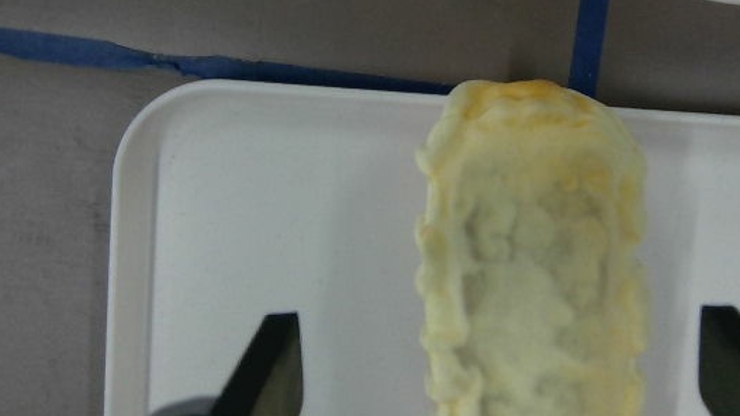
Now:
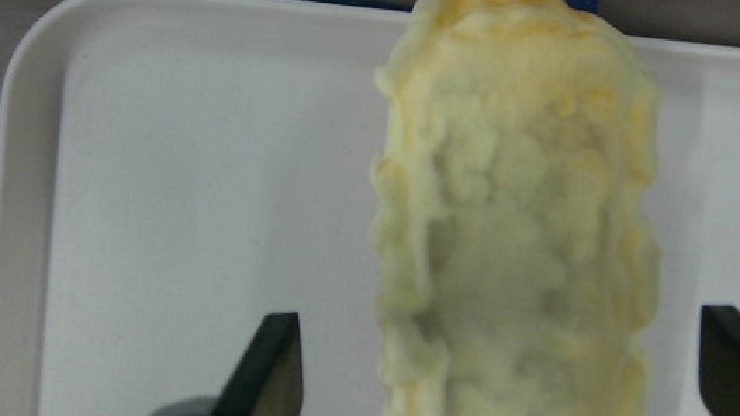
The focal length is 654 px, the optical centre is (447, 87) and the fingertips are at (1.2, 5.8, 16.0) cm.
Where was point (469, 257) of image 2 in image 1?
[496, 302]
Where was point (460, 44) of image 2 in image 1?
[484, 134]
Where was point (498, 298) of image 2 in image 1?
[520, 334]
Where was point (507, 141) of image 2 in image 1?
[523, 211]
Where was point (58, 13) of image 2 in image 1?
[155, 105]
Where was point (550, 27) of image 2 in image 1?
[555, 119]
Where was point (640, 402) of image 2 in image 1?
[639, 414]
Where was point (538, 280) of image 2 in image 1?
[551, 319]
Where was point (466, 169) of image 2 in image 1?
[491, 234]
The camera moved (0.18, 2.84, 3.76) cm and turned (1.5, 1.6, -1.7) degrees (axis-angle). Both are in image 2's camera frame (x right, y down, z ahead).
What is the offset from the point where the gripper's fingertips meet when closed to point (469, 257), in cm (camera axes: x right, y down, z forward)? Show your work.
Match in image 1: (496, 302)
Lens distortion: small
Without the rotation = (496, 302) rotated by (-1.5, -1.6, 1.7) degrees = (471, 322)
Shift in y = 322 - 257 = 65 px
Pixels from centre = 322 - 87 = 235 px
Depth = (focal length · move down - pixels from centre · move ahead) / shift = (654 · 2.84 - 235 · 3.76) / 65 = (1857.36 - 883.6) / 65 = 973.76 / 65 = 15.0 cm
Right of the camera = (x - centre x) · depth / focal length = (469 - 447) · 15.0 / 654 = 0.5 cm
Down from the camera = (y - centre y) · depth / focal length = (257 - 87) · 15.0 / 654 = 3.9 cm
From the fingertips = (right, down, depth) - fingertips = (0.5, 3.9, 15.0) - (1.2, 5.8, 16.0) = (-0.7, -1.9, -1.0) cm
Between the fingers? no
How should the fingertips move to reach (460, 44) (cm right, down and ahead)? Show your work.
Match in image 1: (484, 134)
Lens distortion: small
Without the rotation = (484, 134) rotated by (-1.5, -1.6, 1.7) degrees = (464, 152)
Shift in y = 152 - 44 = 108 px
Pixels from centre = 152 - 87 = 65 px
Depth = (focal length · move down - pixels from centre · move ahead) / shift = (654 · 2.84 - 65 · 3.76) / 108 = (1857.36 - 244.4) / 108 = 1612.96 / 108 = 14.9 cm
Right of the camera = (x - centre x) · depth / focal length = (460 - 447) · 14.9 / 654 = 0.3 cm
Down from the camera = (y - centre y) · depth / focal length = (44 - 87) · 14.9 / 654 = -1.0 cm
From the fingertips = (right, down, depth) - fingertips = (0.3, -1.0, 14.9) - (1.2, 5.8, 16.0) = (-0.9, -6.8, -1.1) cm
Between the fingers? no
